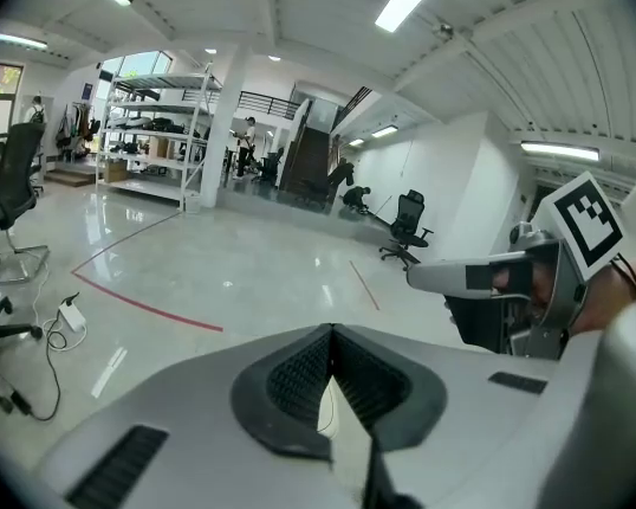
Is the office chair at pixel (x=407, y=223) less than 5.5 m from the camera? True or false?
true
